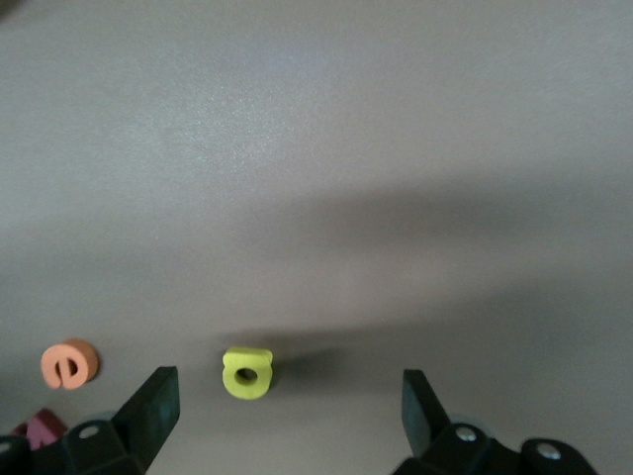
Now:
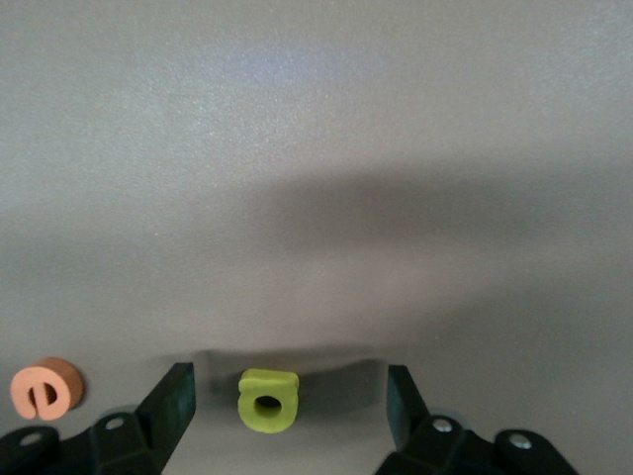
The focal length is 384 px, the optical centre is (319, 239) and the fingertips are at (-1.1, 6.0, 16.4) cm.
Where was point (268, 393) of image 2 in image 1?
[247, 366]
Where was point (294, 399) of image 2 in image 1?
[268, 370]
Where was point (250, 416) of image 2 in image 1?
[232, 384]
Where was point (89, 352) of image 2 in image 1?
[104, 334]
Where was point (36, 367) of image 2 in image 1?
[61, 345]
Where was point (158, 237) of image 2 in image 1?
[158, 239]
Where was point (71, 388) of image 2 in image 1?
[89, 363]
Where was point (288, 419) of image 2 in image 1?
[263, 387]
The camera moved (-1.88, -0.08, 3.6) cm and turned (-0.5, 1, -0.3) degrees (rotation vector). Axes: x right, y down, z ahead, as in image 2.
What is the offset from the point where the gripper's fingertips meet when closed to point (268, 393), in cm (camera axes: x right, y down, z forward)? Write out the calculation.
Match in image 1: (247, 366)
Lens distortion: small
Corrected for the turn = (247, 366) rotated by (0.5, -1, 0.3) degrees = (240, 362)
Parallax in y = 362 - 393 = -31 px
Pixels from centre = 362 - 239 = 123 px
Depth = (focal length · move down - pixels from centre · move ahead) / parallax = (384 · (-0.08) - 123 · 3.6) / (-31) = (-30.72 - 442.8) / (-31) = -473.52 / (-31) = 15.3 cm
Right of the camera = (x - centre x) · depth / focal length = (268 - 319) · 15.3 / 384 = -2.0 cm
Down from the camera = (y - centre y) · depth / focal length = (393 - 239) · 15.3 / 384 = 6.1 cm
From the fingertips = (right, down, depth) - fingertips = (-2.0, 6.1, 15.3) - (-1.1, 6.0, 16.4) = (-0.9, 0.1, -1.1) cm
Between the fingers? yes
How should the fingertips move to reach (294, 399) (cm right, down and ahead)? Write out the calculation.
Match in image 1: (268, 370)
Lens distortion: small
Corrected for the turn = (268, 370) rotated by (0.5, -1, 0.3) degrees = (261, 366)
Parallax in x = 261 - 294 = -33 px
Pixels from centre = 261 - 319 = -58 px
Depth = (focal length · move right - pixels from centre · move ahead) / parallax = (384 · (-1.88) - (-58) · 3.6) / (-33) = (-721.92 - (-208.8)) / (-33) = -513.12 / (-33) = 15.5 cm
Right of the camera = (x - centre x) · depth / focal length = (294 - 319) · 15.5 / 384 = -1.0 cm
Down from the camera = (y - centre y) · depth / focal length = (399 - 239) · 15.5 / 384 = 6.5 cm
From the fingertips = (right, down, depth) - fingertips = (-1.0, 6.5, 15.5) - (-1.1, 6.0, 16.4) = (0.1, 0.5, -0.9) cm
Between the fingers? yes
